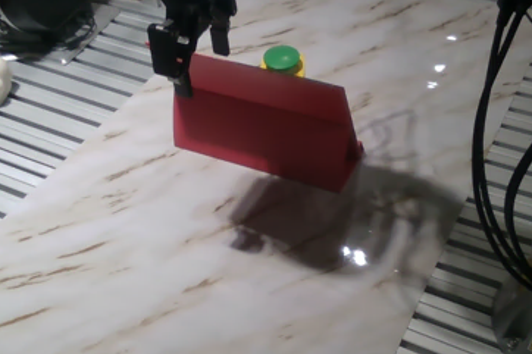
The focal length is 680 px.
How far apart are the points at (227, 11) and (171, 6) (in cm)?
11.6
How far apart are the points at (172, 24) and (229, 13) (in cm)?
11.9
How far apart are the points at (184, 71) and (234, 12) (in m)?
0.120
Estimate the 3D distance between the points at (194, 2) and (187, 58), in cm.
6.8
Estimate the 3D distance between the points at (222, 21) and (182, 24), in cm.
7.7
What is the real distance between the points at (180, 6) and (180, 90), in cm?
10.5
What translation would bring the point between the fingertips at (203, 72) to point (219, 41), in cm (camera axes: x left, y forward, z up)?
-1.9, 1.2, 4.2
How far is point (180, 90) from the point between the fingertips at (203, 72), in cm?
5.5
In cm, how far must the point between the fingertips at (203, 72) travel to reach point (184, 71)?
6.8
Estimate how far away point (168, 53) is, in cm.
74.3
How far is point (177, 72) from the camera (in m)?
0.764
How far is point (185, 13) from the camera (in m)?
0.749
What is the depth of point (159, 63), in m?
0.763
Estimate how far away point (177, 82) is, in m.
0.794
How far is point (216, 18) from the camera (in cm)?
80.1
